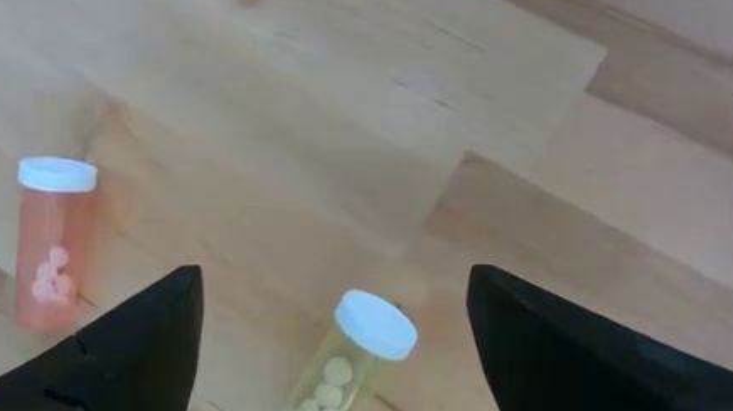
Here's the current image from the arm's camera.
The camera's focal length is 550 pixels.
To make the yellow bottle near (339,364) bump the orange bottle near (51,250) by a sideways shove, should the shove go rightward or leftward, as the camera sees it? Leftward
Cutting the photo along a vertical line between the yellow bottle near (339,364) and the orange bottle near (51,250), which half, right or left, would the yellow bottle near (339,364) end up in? Right
